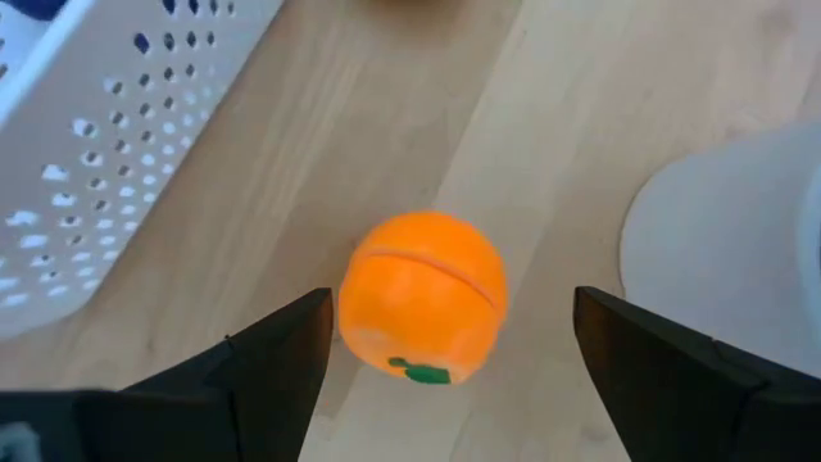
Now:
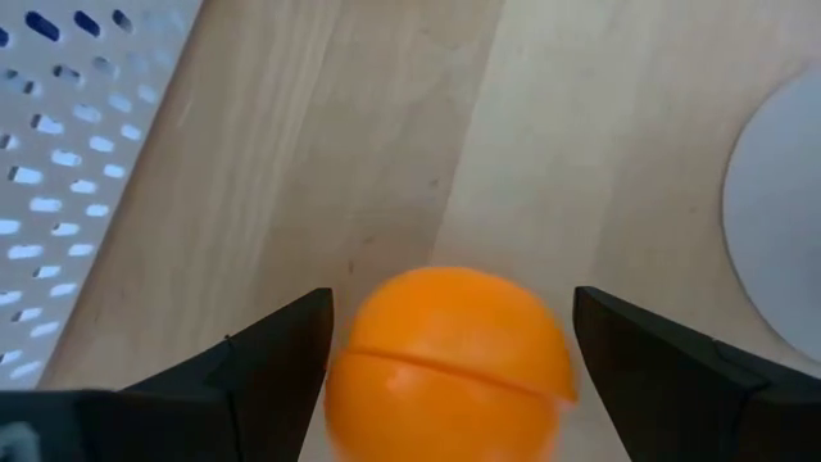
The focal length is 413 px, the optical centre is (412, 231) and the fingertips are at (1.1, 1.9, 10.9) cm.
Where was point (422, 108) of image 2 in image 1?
[423, 135]
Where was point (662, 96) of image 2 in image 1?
[593, 153]
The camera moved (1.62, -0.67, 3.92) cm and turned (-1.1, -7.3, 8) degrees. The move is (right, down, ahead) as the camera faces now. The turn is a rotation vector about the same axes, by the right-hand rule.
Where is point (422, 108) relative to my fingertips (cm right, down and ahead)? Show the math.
Match in image 1: (423, 135)
Lens distortion: small
Without the rotation = (423, 135) rotated by (1.1, 7.3, -8) degrees = (462, 121)
Parallax in x = 462 - 422 = 40 px
Pixels from centre = 462 - 412 = 50 px
Depth = (focal length × move right - pixels from centre × move ahead) / parallax = (413 × 1.62 - 50 × 3.92) / 40 = (669.06 - 196) / 40 = 473.06 / 40 = 11.8 cm
Right of the camera = (x - centre x) × depth / focal length = (422 - 412) × 11.8 / 413 = 0.3 cm
Down from the camera = (y - centre y) × depth / focal length = (108 - 231) × 11.8 / 413 = -3.5 cm
Offset = (right, down, depth) - fingertips = (0.3, -3.5, 11.8) - (1.1, 1.9, 10.9) = (-0.8, -5.4, 0.9) cm
Is that point where the fingertips would close? no
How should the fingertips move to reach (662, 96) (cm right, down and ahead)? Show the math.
Match in image 1: (593, 153)
Lens distortion: small, but the shift is too small to rely on once the turn is undone
Depth ≈ 12.7 cm
Right of the camera = (x - centre x) × depth / focal length = (662 - 412) × 12.7 / 413 = 7.7 cm
Down from the camera = (y - centre y) × depth / focal length = (96 - 231) × 12.7 / 413 = -4.2 cm
Offset = (right, down, depth) - fingertips = (7.7, -4.2, 12.7) - (1.1, 1.9, 10.9) = (6.6, -6.1, 1.8) cm
Is that point where the fingertips would close? no
